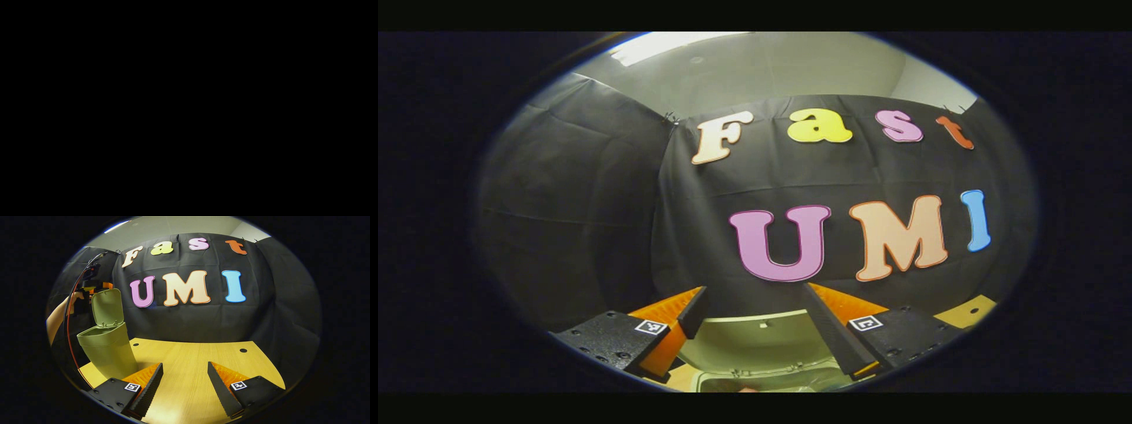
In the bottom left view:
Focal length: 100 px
Question: Along the viewing direction, how far away is the spot at pixel (155, 341)? Use millimeters. No need to be exact.
Answer: 811 millimeters.

Question: Can you tell how far the wooden table located at (188, 351) is from the camera? Use millimeters. No need to be exact.
Answer: 618 millimeters.

Question: Give an estimate of the distance between the green desktop bin located at (108, 354) and the spot at pixel (109, 351). Use millimeters. No need to be exact.
Answer: 13 millimeters.

Question: Say how far the spot at pixel (248, 294) is from the wooden table located at (188, 351). Use millimeters. No need to be exact.
Answer: 648 millimeters.

Question: Along the viewing direction, how far away is the green desktop bin located at (108, 354)? Use millimeters. No need to be exact.
Answer: 229 millimeters.

Question: Looking at this photo, what's the depth of the spot at pixel (248, 294)? Use millimeters. No need to be exact.
Answer: 548 millimeters.

Question: Say whether the spot at pixel (233, 348) is located less than 200 millimeters from the camera that shot this.
Answer: No.

